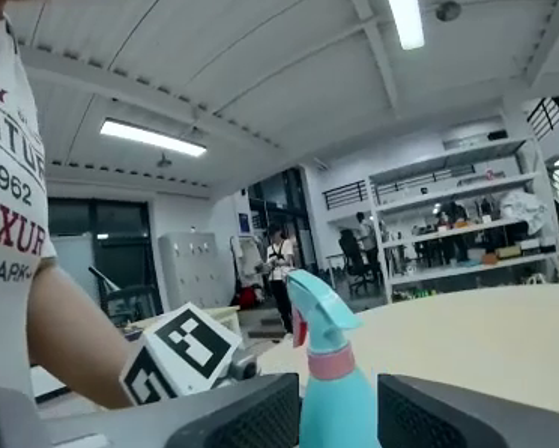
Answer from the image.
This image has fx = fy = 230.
1. Tell me the distance from the camera to the point at (299,131). I need it in cm. No need to be exact. Answer in a sentence.
From the viewpoint of this photo, the point at (299,131) is 338 centimetres away.
2. Does the gap between the lens and the point at (350,254) exceed 300 centimetres?
Yes.
3. What's the z-distance of the point at (211,268) from the camera (cm)? No need to be exact. Answer in a sentence.
From the lens, the point at (211,268) is about 395 centimetres away.
4. Please report the distance between the lens and the point at (247,268). I need it in cm. No need to be exact. Answer in a sentence.
As far as I can tell, the point at (247,268) is 488 centimetres from the camera.
5. Now find how far the point at (350,254) is from the point at (247,268). I need it in cm. No need to be exact. Answer in a sentence.
The vector from the point at (247,268) to the point at (350,254) has a length of 224 centimetres.
6. Could you estimate how far the point at (190,98) is from the camera (cm)? No need to be exact. Answer in a sentence.
The z-distance from the camera to the point at (190,98) is 240 centimetres.
7. More than 200 centimetres between the camera and the point at (435,87)?
Yes.
8. Using depth, how far is the point at (435,87) from the point at (239,284) (cm)? No need to be exact. Answer in a sentence.
The point at (435,87) and the point at (239,284) are 477 centimetres apart.
